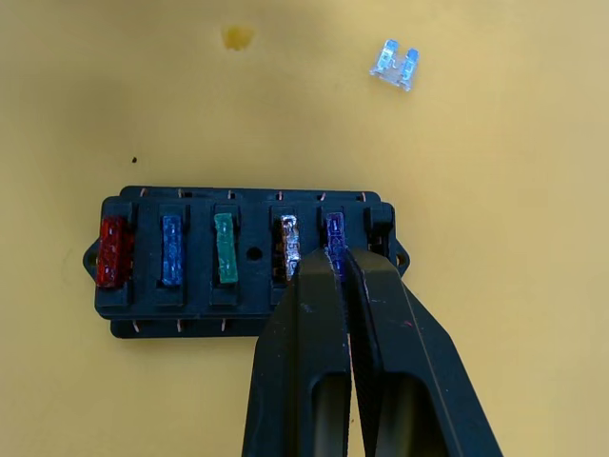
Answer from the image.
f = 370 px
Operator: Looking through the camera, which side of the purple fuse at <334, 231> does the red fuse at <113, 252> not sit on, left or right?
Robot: right
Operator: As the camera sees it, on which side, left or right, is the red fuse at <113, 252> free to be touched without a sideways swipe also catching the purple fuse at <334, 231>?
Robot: left
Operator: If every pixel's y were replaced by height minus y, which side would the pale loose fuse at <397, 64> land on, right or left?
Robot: right
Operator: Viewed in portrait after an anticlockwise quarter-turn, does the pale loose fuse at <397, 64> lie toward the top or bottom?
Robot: top
